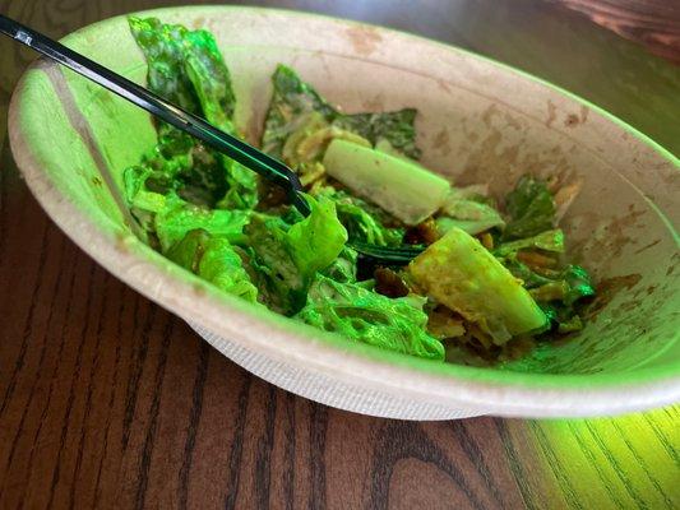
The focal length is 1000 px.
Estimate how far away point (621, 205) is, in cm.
35.1
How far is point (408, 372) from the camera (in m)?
0.232
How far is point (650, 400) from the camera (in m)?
0.252
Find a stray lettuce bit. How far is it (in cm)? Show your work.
Location: (198, 96)
Endpoints: (167, 24), (221, 205)
Size in pixels = √((221 - 167)² + (205 - 24)²) = 189 px
True size ≈ 6.5 cm
Depth = focal length × true size / size in pixels = 1000 × 6.5 / 189 = 34.4 cm
